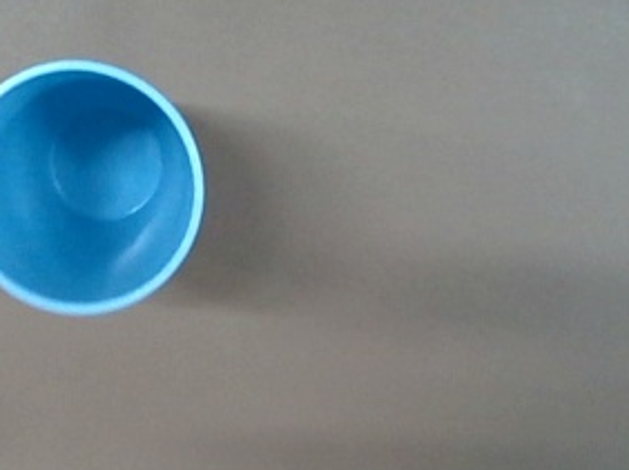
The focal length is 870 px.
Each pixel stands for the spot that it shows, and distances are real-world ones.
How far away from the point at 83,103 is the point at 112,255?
6.4 cm

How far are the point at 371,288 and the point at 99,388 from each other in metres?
0.132

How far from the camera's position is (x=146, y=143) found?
0.366m

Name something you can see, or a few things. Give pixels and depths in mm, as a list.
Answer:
- bright cup (81, 185): 367 mm

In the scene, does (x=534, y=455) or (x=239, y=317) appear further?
(x=534, y=455)

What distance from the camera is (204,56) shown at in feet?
1.205

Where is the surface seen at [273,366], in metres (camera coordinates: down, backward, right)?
(0.060, -0.394, -0.019)

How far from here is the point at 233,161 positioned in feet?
1.235

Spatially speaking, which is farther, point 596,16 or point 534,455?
point 534,455

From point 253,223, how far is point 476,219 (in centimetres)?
9.7

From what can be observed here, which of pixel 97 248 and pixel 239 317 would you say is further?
pixel 239 317

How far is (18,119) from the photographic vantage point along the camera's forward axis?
1.015ft

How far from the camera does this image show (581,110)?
15.38 inches

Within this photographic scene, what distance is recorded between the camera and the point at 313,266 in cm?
38.8

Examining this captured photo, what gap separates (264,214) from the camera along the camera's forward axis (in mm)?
381

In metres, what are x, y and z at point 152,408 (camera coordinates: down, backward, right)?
(0.081, -0.390, -0.075)

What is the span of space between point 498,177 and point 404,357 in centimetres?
8.9

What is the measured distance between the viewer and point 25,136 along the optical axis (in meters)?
0.331
